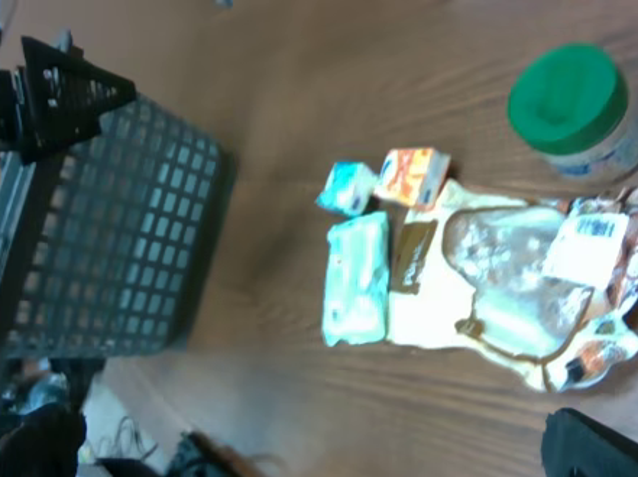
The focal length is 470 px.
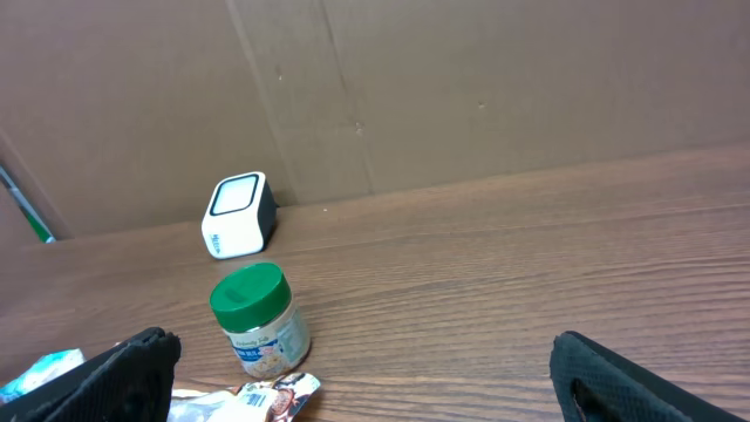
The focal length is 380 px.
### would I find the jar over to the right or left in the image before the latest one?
right

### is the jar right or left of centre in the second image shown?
left

